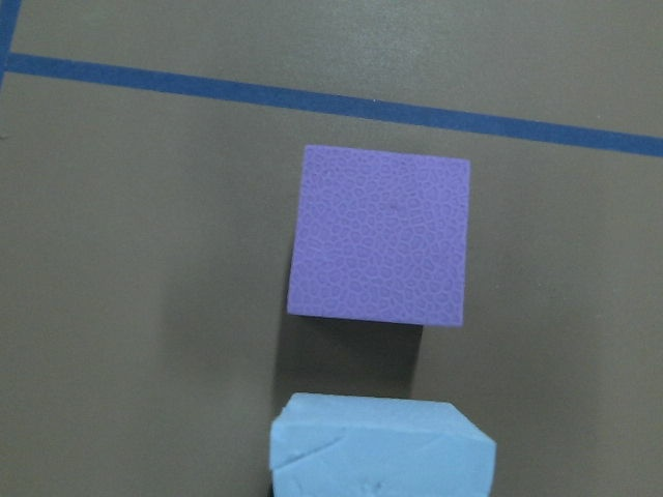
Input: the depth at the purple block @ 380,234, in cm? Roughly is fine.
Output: Approximately 17 cm
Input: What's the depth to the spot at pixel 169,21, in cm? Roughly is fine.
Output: Approximately 24 cm
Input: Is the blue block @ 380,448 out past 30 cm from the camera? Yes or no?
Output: No
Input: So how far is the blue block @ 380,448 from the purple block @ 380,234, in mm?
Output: Approximately 71 mm
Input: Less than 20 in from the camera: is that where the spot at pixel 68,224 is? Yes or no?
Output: Yes
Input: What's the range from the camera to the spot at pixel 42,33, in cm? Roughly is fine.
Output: Approximately 24 cm
